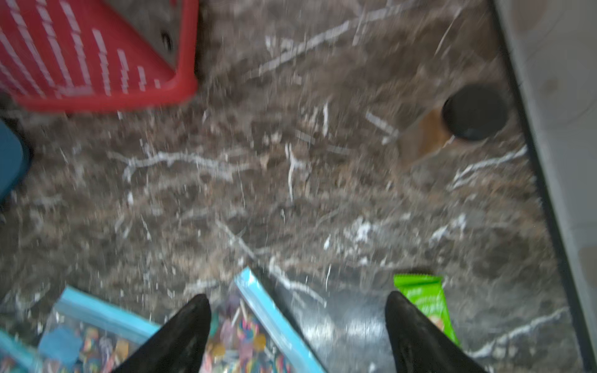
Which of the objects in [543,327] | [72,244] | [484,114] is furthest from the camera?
[72,244]

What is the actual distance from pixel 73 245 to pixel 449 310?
0.49m

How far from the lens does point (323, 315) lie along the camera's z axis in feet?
0.83

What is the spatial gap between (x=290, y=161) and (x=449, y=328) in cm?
24.9

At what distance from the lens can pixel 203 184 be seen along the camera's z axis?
0.935 feet

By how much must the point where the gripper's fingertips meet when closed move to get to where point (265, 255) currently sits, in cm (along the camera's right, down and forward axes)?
(-4.1, 3.3, 17.3)

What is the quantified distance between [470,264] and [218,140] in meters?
0.35

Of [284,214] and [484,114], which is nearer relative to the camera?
[484,114]

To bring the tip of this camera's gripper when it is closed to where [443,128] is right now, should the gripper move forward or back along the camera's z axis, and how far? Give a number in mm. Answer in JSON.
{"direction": "forward", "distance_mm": 84}

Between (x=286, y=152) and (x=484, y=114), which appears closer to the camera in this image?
(x=484, y=114)

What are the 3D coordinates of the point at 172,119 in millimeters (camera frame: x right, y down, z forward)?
(-179, -88, 301)

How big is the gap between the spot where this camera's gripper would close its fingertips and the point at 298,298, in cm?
18.2

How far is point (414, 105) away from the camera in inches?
10.67

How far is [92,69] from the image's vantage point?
0.23m

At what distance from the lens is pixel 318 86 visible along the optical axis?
28.7 cm

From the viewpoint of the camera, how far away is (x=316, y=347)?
251 millimetres

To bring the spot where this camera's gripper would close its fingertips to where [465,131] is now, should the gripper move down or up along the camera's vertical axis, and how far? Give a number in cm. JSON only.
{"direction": "up", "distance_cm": 8.9}

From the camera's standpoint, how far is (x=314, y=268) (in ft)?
0.85

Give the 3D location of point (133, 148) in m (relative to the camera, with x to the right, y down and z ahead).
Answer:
(-0.235, -0.049, 0.301)

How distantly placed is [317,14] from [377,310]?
37.8cm

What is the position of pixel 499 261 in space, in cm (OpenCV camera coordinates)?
(23.3, 8.2, 24.0)

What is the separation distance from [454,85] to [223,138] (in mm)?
311

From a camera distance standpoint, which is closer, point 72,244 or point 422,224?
point 422,224

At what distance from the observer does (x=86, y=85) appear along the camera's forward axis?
0.820 feet

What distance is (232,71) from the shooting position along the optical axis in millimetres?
302

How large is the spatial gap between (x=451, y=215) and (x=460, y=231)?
0.062ft

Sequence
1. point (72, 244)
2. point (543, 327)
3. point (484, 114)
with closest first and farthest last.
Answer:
point (484, 114) < point (543, 327) < point (72, 244)
